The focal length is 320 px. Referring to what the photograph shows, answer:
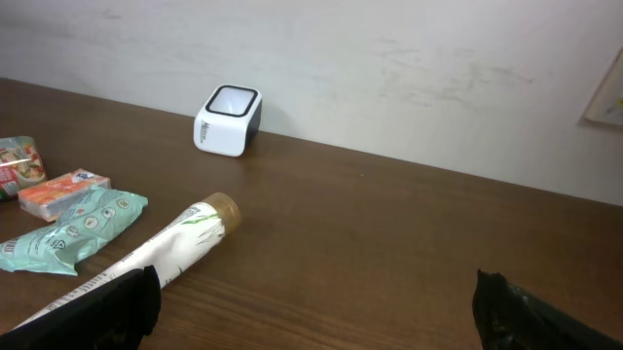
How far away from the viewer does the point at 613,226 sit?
0.503 meters

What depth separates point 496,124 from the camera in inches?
21.74

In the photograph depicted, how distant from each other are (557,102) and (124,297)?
0.651m

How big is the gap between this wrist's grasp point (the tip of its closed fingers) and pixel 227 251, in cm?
26.6

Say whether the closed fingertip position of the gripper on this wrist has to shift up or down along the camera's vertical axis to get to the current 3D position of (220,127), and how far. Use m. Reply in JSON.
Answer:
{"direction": "up", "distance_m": 0.110}

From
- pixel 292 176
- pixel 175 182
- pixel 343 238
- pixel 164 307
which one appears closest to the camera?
pixel 164 307

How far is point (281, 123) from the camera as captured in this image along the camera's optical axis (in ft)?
2.089

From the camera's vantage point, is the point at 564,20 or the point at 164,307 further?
the point at 564,20

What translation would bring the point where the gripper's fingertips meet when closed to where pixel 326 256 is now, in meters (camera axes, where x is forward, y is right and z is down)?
(0.260, 0.020, 0.057)

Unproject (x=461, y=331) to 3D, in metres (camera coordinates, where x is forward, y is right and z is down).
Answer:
(0.291, 0.142, 0.146)

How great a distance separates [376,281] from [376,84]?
0.363m

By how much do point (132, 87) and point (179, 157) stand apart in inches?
10.95

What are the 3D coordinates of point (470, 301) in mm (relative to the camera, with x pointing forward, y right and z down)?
(325, 168, 132)

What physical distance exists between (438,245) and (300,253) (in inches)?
7.07

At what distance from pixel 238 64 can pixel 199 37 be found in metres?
0.088

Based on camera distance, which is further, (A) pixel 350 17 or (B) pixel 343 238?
(A) pixel 350 17

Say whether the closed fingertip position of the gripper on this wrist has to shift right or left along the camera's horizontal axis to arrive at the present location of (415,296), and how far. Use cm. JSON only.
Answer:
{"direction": "right", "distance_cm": 10.9}

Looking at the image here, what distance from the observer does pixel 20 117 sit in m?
0.563

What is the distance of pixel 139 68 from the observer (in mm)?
646

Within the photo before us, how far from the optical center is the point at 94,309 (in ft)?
0.227

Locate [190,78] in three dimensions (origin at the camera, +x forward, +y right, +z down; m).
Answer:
(0.633, -0.238, -0.193)

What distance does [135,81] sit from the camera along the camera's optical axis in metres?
0.661

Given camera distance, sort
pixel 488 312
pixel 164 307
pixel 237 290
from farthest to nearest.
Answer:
1. pixel 237 290
2. pixel 164 307
3. pixel 488 312

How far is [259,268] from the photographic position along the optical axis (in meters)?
0.326

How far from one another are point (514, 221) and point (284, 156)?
0.381m

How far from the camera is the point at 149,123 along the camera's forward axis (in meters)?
0.606

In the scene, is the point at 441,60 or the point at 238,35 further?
the point at 238,35
